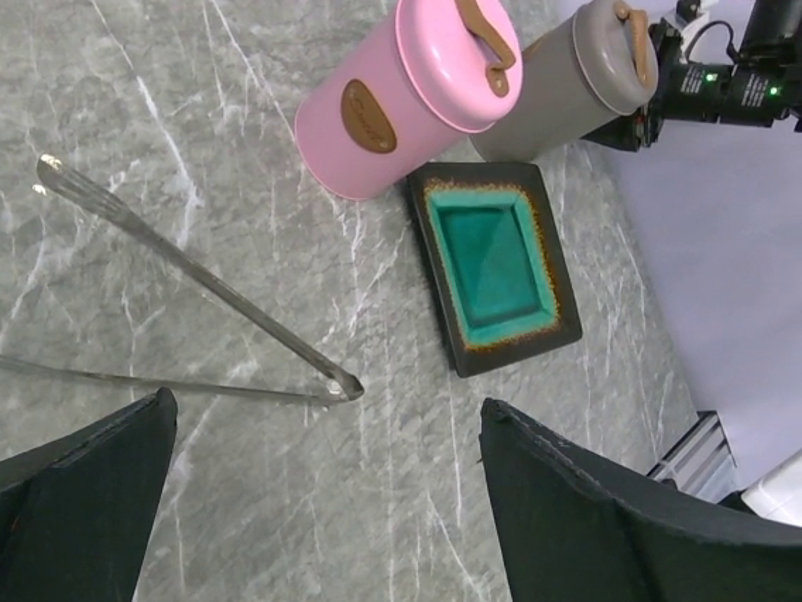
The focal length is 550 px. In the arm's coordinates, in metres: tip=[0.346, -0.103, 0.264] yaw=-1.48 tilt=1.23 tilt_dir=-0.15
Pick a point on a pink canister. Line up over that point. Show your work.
Pink canister: pixel (408, 92)
Where the gripper would land: (121, 455)
Error right in the image ≈ 0.126 m
Error up in the image ≈ 0.242 m
Image right, in the arm's axes = (cos(yaw), sin(yaw)) = (cos(-1.48), sin(-1.48)) = (0.091, -0.996)
Image up, in the arm's axes = (-sin(yaw), cos(yaw)) = (0.996, 0.091)
Move = error right · image right + error up · image up = 0.126 · (0.091, -0.996) + 0.242 · (0.996, 0.091) = (0.252, -0.103) m
Goal = tip + move = (0.346, -0.103) + (0.252, -0.103) = (0.598, -0.206) m
Distance to move = √(0.252² + (-0.103)²) = 0.272 m
Already lined up (within 0.02 m)? 0.272 ≥ 0.02, so no
